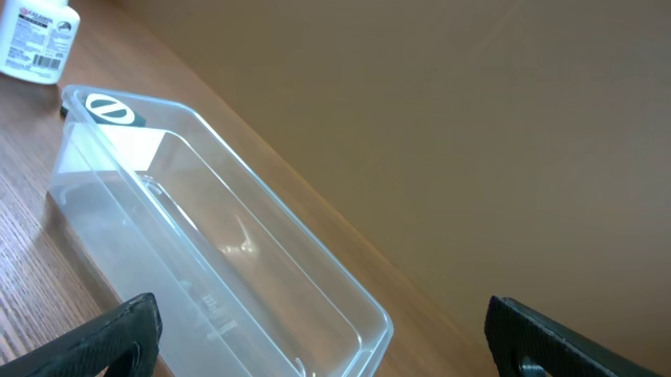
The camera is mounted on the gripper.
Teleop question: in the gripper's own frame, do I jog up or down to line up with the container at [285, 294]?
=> Down
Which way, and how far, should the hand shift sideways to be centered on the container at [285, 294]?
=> Left 55mm
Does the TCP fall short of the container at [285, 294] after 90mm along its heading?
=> Yes
